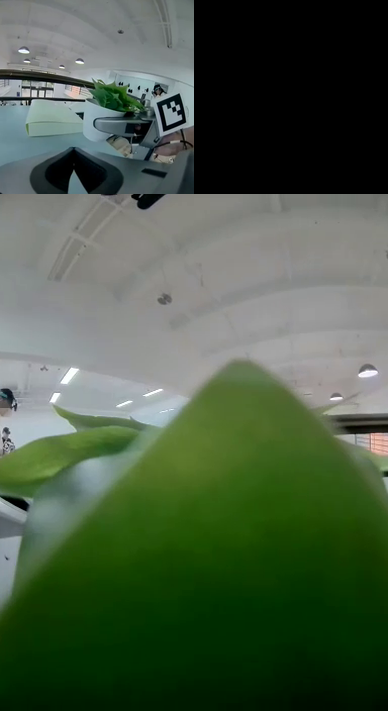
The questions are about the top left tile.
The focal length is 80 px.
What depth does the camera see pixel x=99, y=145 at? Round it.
The depth is 28 cm.
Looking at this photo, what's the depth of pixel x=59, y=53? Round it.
Roughly 508 cm from the viewpoint.
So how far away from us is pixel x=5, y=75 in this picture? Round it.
Estimated at 30 cm.
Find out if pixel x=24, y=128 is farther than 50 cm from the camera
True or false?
False
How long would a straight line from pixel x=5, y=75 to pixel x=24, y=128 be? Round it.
Somewhere around 48 cm.
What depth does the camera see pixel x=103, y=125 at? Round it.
15 cm from the camera.
